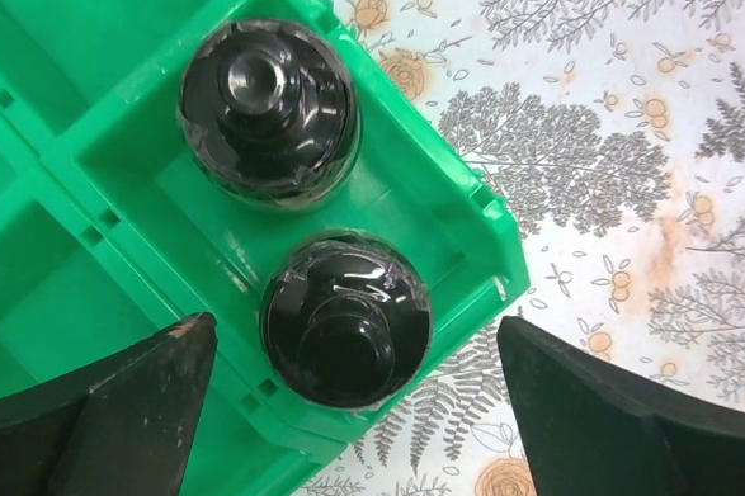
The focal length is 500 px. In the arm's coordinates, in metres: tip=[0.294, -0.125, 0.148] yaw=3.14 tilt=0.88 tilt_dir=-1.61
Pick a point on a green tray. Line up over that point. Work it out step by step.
Green tray: pixel (95, 221)
Spot straight below the gripper: (356, 327)
Gap right in the picture ≈ -0.097 m
Gap up in the picture ≈ 0.035 m
Picture right, in the arm's axes = (cos(yaw), sin(yaw)) = (cos(3.14), sin(3.14)) = (-1.000, 0.002)
Picture up, in the arm's axes = (-sin(yaw), cos(yaw)) = (-0.002, -1.000)
Move = gap right * picture right + gap up * picture up = -0.097 * (-1.000, 0.002) + 0.035 * (-0.002, -1.000) = (0.097, -0.035) m
Goal = tip + move = (0.294, -0.125) + (0.097, -0.035) = (0.391, -0.160) m
Length of the move = sqrt(0.097^2 + (-0.035)^2) = 0.103 m
Lined up already (within 0.02 m)? 0.103 >= 0.02, so no
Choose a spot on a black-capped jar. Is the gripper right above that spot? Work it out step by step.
Black-capped jar: pixel (267, 107)
Spot straight below the gripper: (356, 327)
Gap right in the picture ≈ -0.025 m
Gap up in the picture ≈ 0.061 m
Picture right, in the arm's axes = (cos(yaw), sin(yaw)) = (cos(3.14), sin(3.14)) = (-1.000, 0.002)
Picture up, in the arm's axes = (-sin(yaw), cos(yaw)) = (-0.002, -1.000)
Move = gap right * picture right + gap up * picture up = -0.025 * (-1.000, 0.002) + 0.061 * (-0.002, -1.000) = (0.025, -0.061) m
Goal = tip + move = (0.294, -0.125) + (0.025, -0.061) = (0.319, -0.186) m
Length of the move = sqrt(0.025^2 + (-0.061)^2) = 0.066 m
Lined up (within 0.02 m)? 0.066 >= 0.02, so no
